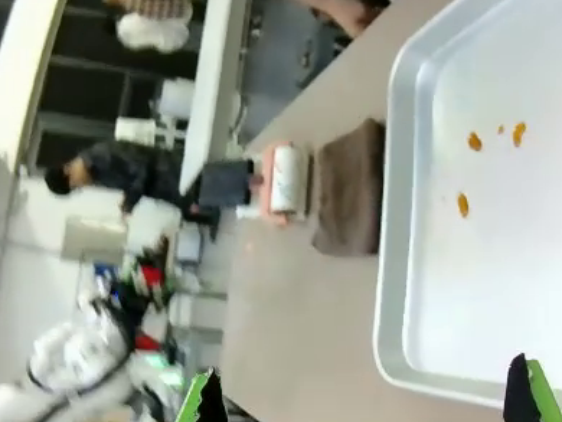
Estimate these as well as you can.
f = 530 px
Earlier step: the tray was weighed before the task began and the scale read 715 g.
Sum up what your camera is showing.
It shows a tabletop with a shallow tray holding a few small orange-brown bits, beside a brown cloth and a white roll, in a busy room.

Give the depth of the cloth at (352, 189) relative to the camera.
~2 ft.

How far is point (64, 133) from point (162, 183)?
~13 ft.

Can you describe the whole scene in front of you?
A pale, shallow tray with a few small orange-brown bits in it sits on a light-coloured table, with a brown cloth and a white roll nearby. The background is a blurry, cluttered room that appears tilted, with a person in dark clothes. Parts of my gripper, with bright green edges, show at the bottom.

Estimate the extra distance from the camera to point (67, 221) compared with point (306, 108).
~17 ft.

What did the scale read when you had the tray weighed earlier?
715 g

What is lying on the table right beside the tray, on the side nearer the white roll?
A folded brown cloth is lying next to the tray.

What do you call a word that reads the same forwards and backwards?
A word that reads the same in both directions is called a palindrome.

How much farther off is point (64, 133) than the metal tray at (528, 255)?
~18 ft.

